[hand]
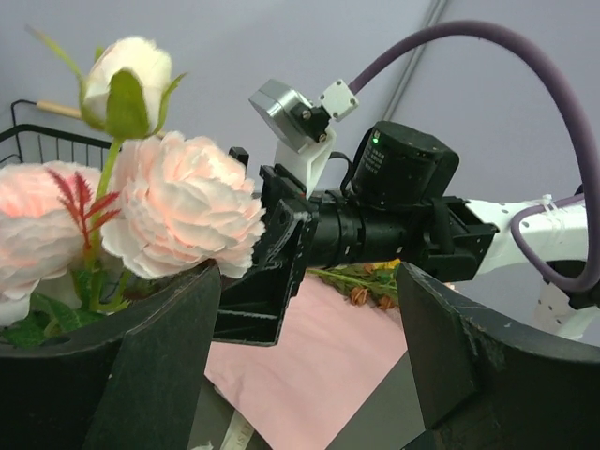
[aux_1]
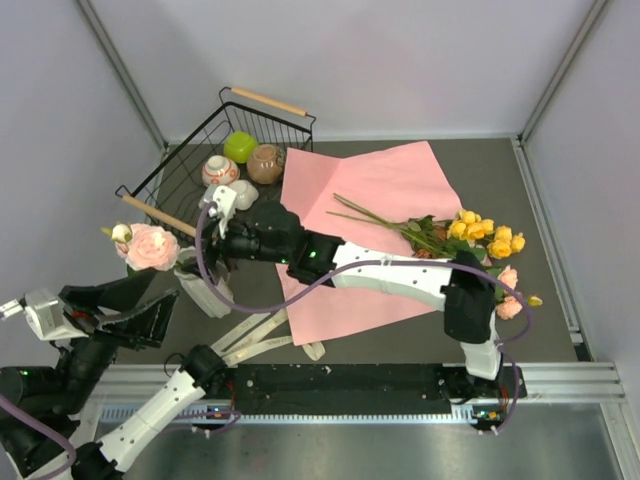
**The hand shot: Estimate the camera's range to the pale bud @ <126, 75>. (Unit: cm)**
10.7 cm

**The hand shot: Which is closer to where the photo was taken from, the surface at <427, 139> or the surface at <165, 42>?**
the surface at <427, 139>

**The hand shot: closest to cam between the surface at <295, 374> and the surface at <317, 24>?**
the surface at <295, 374>

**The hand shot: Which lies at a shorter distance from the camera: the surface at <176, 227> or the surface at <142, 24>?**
the surface at <176, 227>

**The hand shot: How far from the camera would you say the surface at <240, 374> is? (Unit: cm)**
54.3 cm

